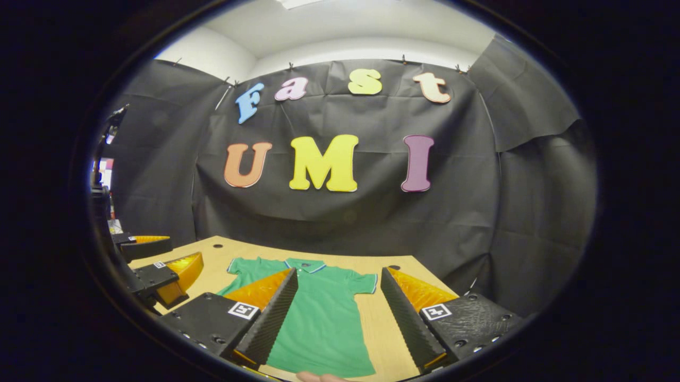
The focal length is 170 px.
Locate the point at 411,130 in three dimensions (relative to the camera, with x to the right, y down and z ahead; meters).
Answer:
(0.344, -0.369, 0.734)

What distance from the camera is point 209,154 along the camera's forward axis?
835 mm

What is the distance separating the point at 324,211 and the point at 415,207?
43.8 cm

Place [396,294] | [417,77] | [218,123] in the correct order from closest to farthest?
1. [396,294]
2. [417,77]
3. [218,123]

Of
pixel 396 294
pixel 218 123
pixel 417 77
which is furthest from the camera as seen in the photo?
pixel 218 123

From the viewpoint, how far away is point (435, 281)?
0.491 m

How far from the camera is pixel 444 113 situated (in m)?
0.679

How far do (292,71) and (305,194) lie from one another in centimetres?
99.8

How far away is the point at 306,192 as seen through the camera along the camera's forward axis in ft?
2.677

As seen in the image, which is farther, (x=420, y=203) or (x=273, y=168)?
(x=273, y=168)

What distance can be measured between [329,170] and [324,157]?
7.9 centimetres

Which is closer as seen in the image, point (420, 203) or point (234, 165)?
point (420, 203)

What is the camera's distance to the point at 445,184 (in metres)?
0.708

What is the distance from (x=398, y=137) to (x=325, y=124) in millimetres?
372

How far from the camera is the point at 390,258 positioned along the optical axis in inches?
29.69

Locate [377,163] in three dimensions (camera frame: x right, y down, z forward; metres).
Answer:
(0.167, -0.169, 0.763)

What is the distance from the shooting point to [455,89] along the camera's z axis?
0.635 meters

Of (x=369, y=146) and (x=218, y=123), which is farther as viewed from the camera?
(x=218, y=123)

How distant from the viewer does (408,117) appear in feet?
2.424

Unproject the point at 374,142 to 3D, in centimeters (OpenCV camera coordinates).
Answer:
(15.4, -29.0, 76.7)

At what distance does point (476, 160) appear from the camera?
0.651m

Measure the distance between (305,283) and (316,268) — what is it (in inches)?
4.60

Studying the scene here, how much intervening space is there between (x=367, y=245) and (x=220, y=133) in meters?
1.235
